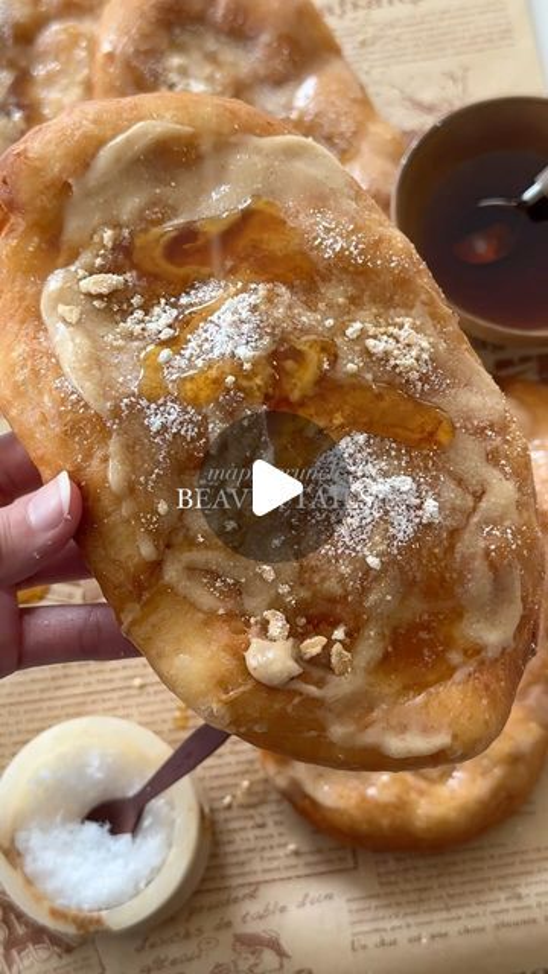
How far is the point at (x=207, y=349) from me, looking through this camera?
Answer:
44.0 cm.
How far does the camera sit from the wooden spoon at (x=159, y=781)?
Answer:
56.1 cm.
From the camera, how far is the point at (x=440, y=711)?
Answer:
44.2 cm.
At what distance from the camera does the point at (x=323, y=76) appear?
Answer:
61.9 cm.
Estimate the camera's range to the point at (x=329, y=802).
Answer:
57.1 cm.
